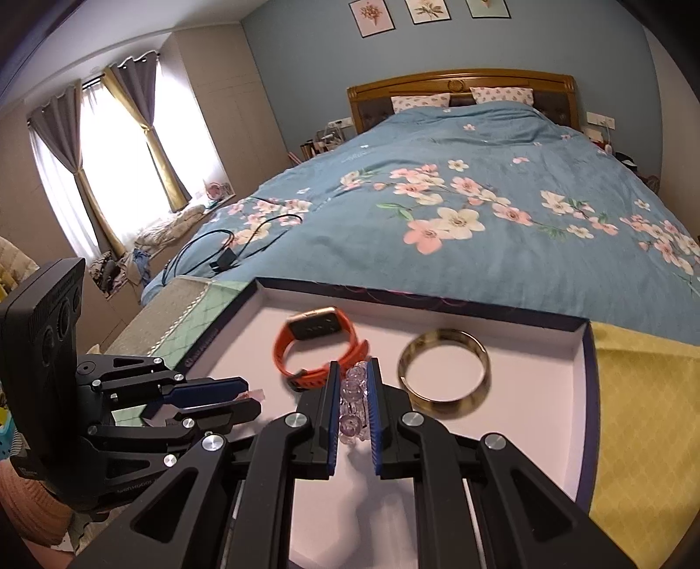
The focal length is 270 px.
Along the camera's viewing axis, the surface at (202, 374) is 21.8 cm out.
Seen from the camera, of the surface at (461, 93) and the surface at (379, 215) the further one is the surface at (461, 93).
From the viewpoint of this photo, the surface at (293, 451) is 7.0 cm away.
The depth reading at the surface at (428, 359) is 17.7 cm.
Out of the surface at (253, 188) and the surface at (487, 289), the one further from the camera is the surface at (253, 188).
